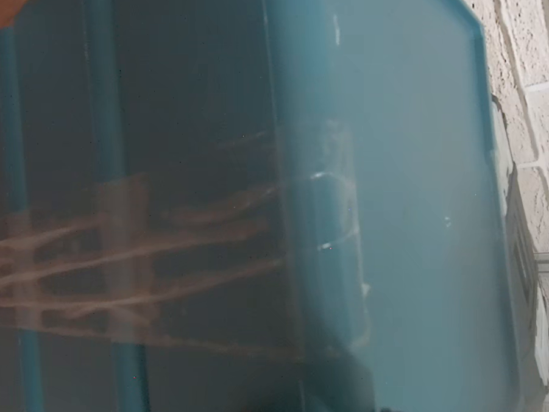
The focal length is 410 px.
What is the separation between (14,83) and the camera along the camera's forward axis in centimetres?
17.6

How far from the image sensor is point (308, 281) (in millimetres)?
82

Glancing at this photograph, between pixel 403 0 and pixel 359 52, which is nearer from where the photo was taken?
pixel 359 52

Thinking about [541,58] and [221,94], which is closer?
[221,94]

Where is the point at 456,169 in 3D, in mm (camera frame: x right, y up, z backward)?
(87, 16, -185)

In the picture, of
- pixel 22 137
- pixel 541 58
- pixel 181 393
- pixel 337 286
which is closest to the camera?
pixel 337 286

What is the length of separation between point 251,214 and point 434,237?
9.6cm

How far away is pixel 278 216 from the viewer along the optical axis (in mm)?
85

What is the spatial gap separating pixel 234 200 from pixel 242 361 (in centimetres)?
3.4

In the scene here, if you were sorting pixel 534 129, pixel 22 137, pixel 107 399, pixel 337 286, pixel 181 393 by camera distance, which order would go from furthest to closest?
1. pixel 534 129
2. pixel 22 137
3. pixel 107 399
4. pixel 181 393
5. pixel 337 286

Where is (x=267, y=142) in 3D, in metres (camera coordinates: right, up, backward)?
(-0.001, 0.013, -0.086)

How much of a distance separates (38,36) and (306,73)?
125mm

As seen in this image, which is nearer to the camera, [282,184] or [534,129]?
[282,184]

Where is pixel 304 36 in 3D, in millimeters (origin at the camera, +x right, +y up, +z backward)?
(7, 33, -84)

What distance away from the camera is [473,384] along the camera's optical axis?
17.1cm

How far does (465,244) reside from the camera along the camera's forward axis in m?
0.184

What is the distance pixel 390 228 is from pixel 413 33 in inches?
2.94

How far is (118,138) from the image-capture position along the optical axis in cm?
12.9

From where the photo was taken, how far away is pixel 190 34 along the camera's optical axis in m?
0.102

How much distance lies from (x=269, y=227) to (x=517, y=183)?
0.733m

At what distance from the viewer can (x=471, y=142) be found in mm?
211

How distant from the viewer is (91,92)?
0.135 meters

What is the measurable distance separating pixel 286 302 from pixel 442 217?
0.106 metres
